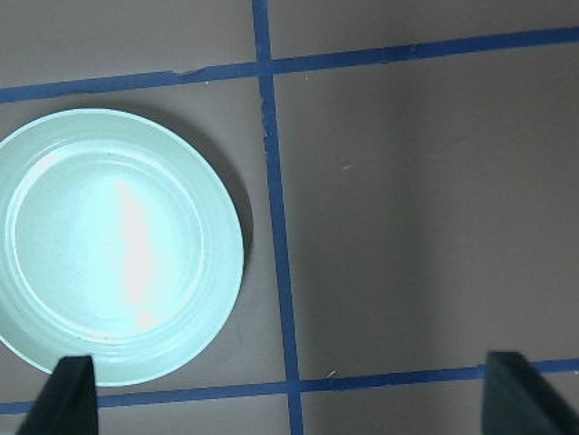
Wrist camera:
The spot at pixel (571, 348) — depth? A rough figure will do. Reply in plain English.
Relative to the camera, the spot at pixel (571, 348) sits at a depth of 0.49 m.
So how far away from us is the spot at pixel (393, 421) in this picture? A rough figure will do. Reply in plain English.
The spot at pixel (393, 421) has a depth from the camera of 0.50 m.
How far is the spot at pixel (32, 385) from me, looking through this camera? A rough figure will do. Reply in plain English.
The distance from the camera to the spot at pixel (32, 385) is 0.48 m.
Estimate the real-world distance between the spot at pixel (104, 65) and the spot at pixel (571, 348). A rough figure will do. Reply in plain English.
Measured point to point, the spot at pixel (104, 65) and the spot at pixel (571, 348) are 0.39 m apart.
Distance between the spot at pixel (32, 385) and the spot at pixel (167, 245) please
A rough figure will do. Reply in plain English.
Straight-line distance, the spot at pixel (32, 385) to the spot at pixel (167, 245): 0.16 m.
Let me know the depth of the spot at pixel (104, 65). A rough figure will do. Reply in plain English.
Relative to the camera, the spot at pixel (104, 65) sits at a depth of 0.43 m.
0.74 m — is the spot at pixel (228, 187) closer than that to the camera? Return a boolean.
True
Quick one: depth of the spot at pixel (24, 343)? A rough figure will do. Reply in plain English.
The camera depth at the spot at pixel (24, 343) is 0.45 m.
